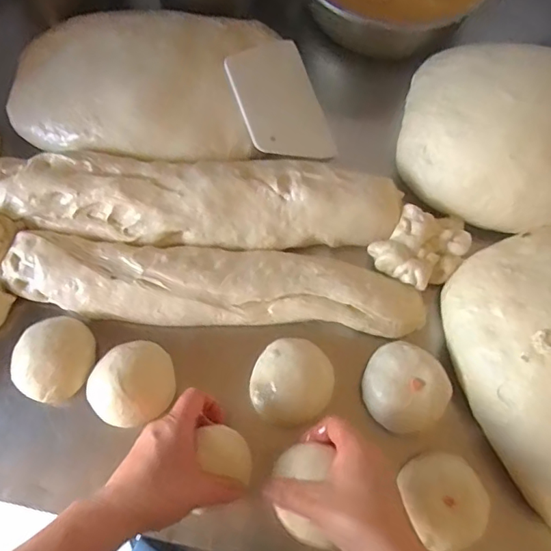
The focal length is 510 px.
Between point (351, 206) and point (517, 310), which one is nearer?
point (517, 310)

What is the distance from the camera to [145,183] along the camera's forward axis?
0.53 m

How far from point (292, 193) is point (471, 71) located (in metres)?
0.23

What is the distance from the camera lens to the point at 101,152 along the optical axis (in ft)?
1.86

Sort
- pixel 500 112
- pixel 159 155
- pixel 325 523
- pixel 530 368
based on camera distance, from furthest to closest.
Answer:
pixel 159 155, pixel 500 112, pixel 530 368, pixel 325 523

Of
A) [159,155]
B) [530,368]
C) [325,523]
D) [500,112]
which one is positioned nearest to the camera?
[325,523]

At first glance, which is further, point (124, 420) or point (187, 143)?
point (187, 143)

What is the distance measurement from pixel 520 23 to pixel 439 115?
1.050 feet

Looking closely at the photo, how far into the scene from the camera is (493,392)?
0.46 metres

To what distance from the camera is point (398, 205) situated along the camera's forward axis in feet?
1.79

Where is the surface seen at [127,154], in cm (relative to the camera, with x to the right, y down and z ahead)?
(-16.5, -13.5, 56.9)

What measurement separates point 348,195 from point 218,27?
0.26 metres

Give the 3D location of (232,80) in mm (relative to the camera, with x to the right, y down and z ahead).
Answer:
(-49, -219, 573)

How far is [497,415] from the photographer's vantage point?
1.486ft

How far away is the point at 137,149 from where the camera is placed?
0.57m

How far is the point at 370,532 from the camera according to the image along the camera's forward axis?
1.169 ft

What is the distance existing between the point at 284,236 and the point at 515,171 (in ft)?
0.79

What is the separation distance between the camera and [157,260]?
514mm

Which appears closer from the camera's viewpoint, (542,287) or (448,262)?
(542,287)

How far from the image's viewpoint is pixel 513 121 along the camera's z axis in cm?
50.5

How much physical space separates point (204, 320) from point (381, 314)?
0.583 ft

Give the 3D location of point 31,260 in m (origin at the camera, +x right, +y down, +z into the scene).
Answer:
(-0.247, -0.015, 0.518)

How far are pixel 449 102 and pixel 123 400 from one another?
1.436 feet
